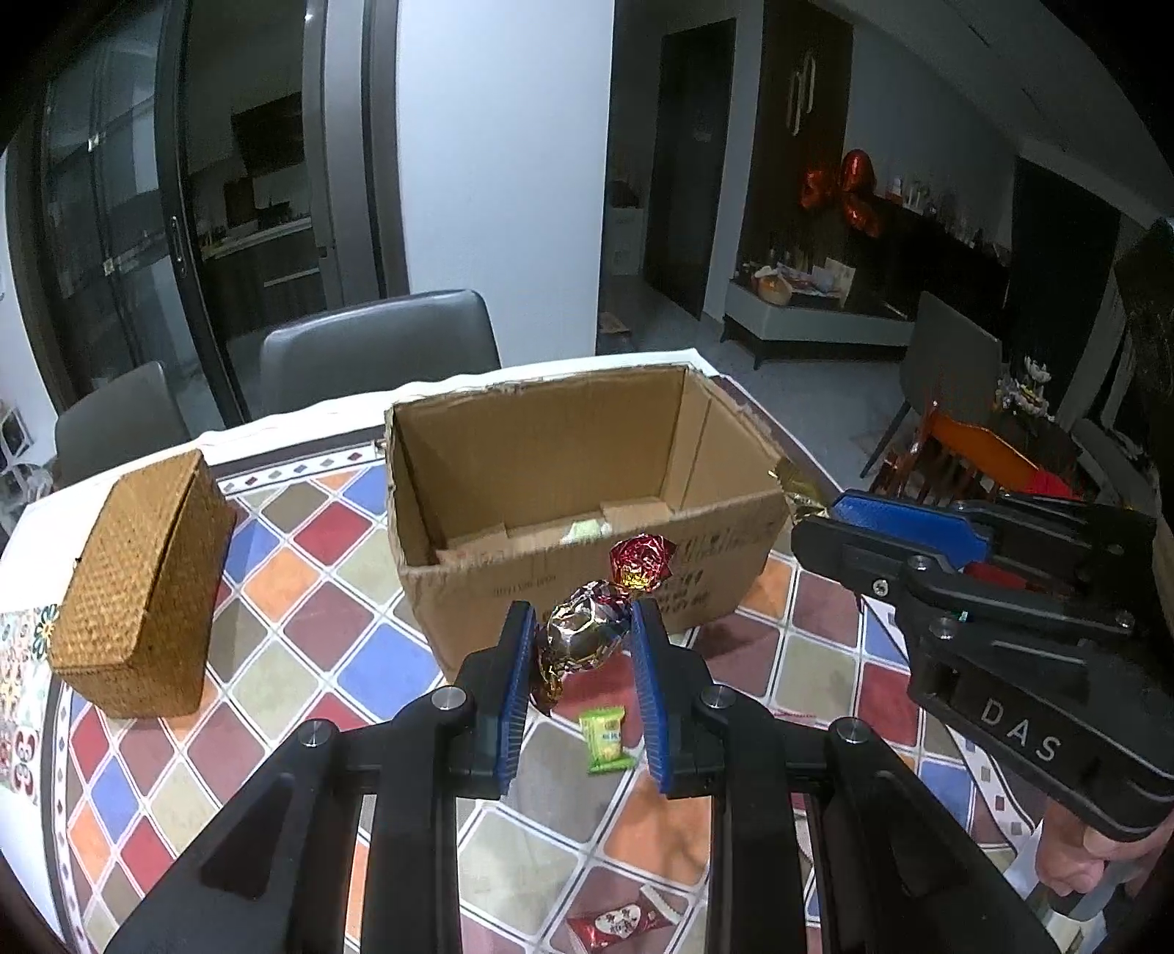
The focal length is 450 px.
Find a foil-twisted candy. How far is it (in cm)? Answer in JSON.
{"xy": [580, 634], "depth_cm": 11.2}
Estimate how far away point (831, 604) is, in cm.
35.4
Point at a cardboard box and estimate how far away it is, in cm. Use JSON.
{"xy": [499, 475], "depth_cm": 34.9}
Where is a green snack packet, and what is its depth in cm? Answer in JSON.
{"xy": [601, 723], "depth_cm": 27.1}
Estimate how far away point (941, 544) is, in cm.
10.6
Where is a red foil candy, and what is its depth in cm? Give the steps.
Position in the image: (642, 558)
Edge pixels: (610, 556), (668, 566)
Apparent size = √((668 − 610)² + (566 − 556)²) = 59 px
Actual size ≈ 1.7 cm
Distance from the camera = focal length × actual size / apparent size = 450 × 1.7 / 59 = 13.0 cm
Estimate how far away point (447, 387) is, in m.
0.587
